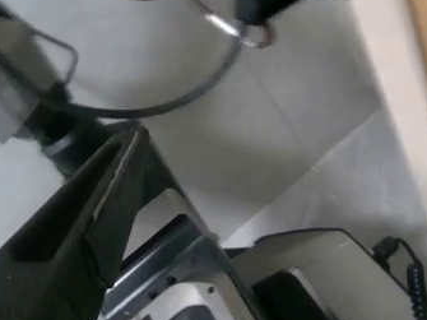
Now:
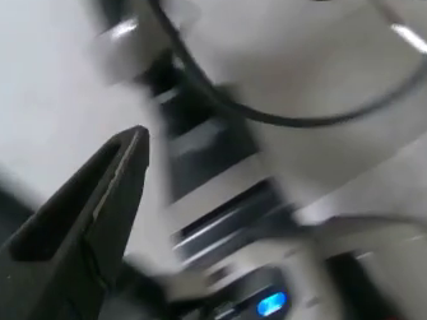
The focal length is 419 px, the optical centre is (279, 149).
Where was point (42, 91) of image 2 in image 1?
out of view
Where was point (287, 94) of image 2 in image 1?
[189, 128]
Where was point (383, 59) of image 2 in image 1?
[279, 79]
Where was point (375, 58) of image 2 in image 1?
[271, 79]
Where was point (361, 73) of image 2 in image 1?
[260, 95]
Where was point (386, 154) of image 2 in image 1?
[301, 169]
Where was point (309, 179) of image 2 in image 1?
[229, 206]
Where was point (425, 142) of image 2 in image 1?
[334, 151]
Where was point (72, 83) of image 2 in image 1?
out of view
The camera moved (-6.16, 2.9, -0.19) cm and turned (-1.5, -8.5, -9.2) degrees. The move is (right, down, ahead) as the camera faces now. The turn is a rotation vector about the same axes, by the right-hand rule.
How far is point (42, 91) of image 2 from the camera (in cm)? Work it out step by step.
Same point in image 1: out of view, so can't triangulate
Depth by eye ≈ 75.2 cm
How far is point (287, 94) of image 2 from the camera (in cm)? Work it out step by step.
Same point in image 1: (189, 128)
Lens distortion: small
With the camera's turn undone = (189, 128) rotated by (1.5, 8.5, 9.2) degrees = (257, 109)
Shift in x = 257 − 287 = -30 px
Pixels from centre = 257 − 279 = -22 px
Depth = (focal length × move right − pixels from centre × move ahead) ÷ shift = (419 × (-6.16) − (-22) × (-0.19)) ÷ (-30) = (-2581.04 − 4.18) ÷ (-30) = -2585.22 ÷ (-30) = 86.2 cm
